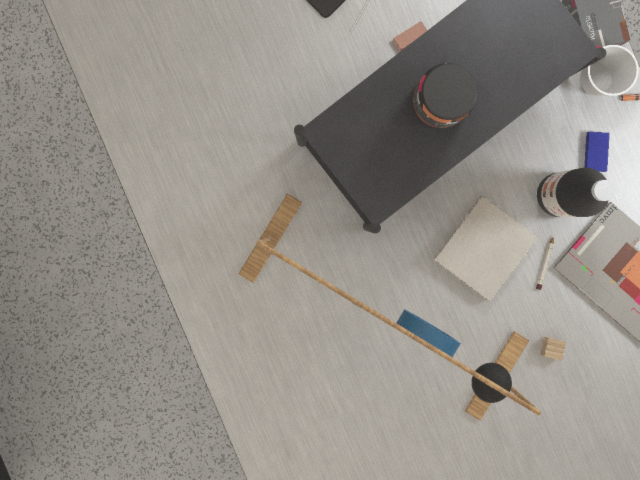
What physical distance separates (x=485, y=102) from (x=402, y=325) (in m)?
0.352

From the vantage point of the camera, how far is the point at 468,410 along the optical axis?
6.118ft

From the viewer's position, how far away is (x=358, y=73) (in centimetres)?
186.5

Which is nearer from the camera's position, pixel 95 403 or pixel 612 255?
pixel 612 255

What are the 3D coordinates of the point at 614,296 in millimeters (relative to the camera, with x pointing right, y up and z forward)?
(499, -96, 1860)

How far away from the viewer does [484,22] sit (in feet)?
5.285

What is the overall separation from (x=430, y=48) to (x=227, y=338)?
61.1 centimetres

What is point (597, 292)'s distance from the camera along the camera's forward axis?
6.100ft

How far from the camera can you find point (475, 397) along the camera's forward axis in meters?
1.865

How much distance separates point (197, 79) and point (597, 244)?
733 millimetres

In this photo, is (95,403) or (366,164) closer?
(366,164)

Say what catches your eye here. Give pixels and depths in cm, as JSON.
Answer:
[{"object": "bottle", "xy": [574, 193], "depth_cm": 165.2}]

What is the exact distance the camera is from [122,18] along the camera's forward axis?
186.3 cm

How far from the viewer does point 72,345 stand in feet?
8.819

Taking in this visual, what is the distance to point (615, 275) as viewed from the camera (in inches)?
73.18

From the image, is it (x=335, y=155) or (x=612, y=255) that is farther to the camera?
(x=612, y=255)

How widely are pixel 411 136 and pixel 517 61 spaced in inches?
7.49

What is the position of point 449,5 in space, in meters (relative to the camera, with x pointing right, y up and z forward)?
(0.220, 0.398, 1.863)
